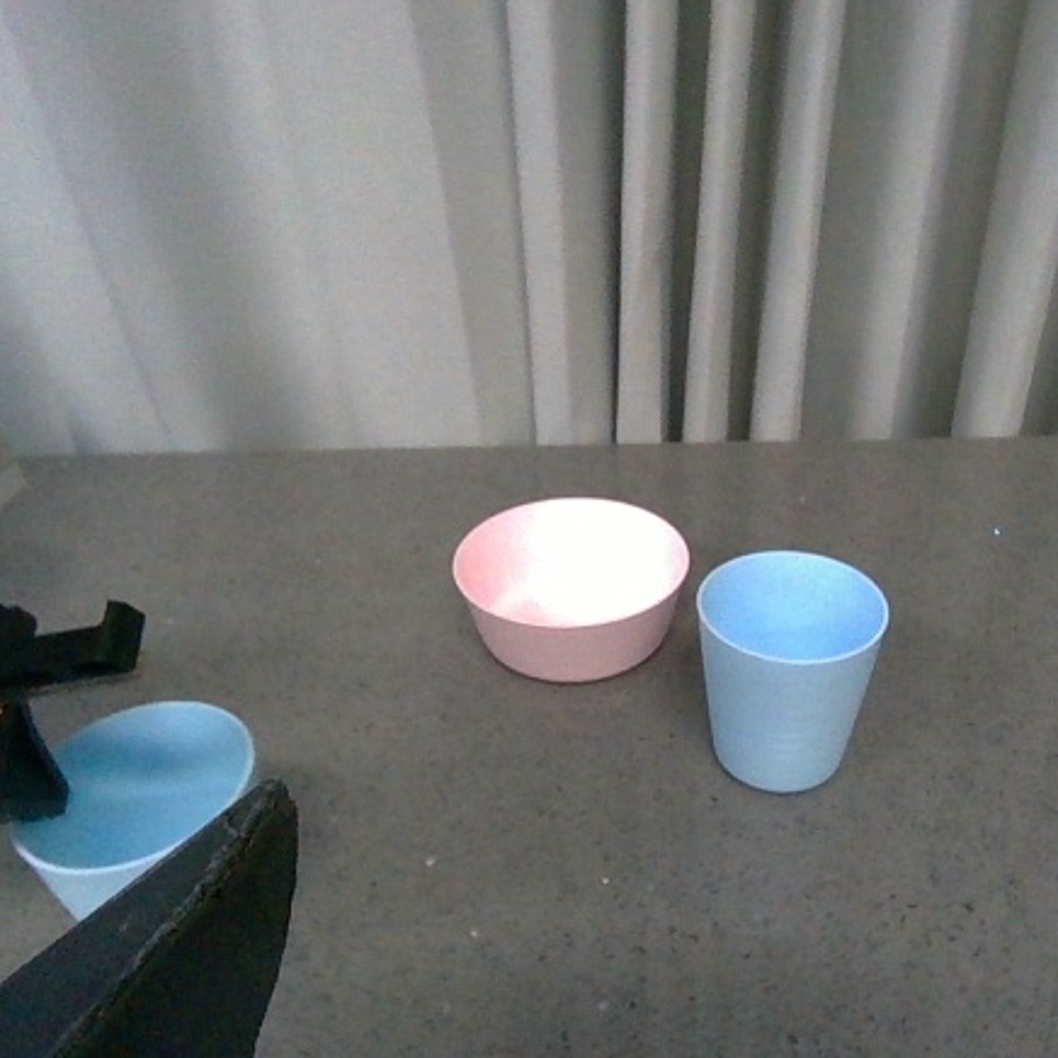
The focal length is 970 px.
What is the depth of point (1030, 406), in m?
0.730
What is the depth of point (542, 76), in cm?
57.8
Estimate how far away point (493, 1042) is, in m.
0.328
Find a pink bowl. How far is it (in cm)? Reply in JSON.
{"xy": [571, 581], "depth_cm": 55.3}
